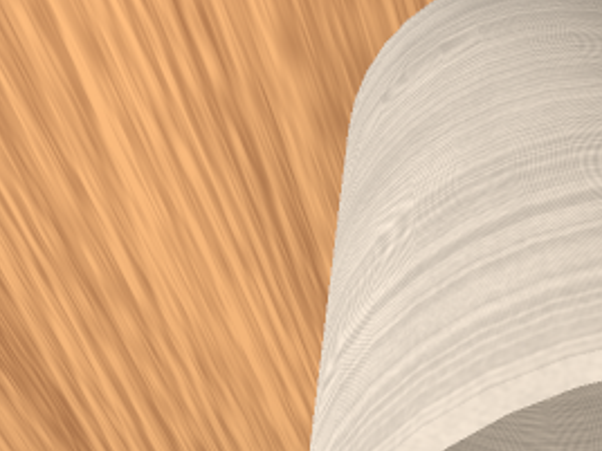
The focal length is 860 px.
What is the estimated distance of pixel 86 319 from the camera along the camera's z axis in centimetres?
20.8

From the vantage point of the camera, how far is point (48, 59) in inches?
6.96

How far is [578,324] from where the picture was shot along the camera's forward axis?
66 mm

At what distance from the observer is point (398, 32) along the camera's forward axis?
0.16 metres

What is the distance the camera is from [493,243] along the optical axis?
0.08 m
